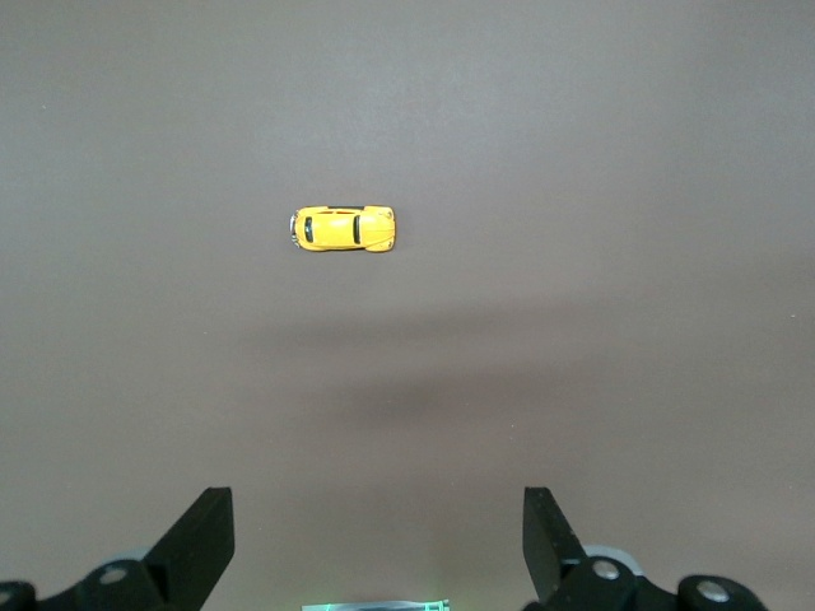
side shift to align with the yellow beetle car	left: 8.2 cm
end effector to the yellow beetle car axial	35.2 cm
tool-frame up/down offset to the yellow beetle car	up: 11.6 cm
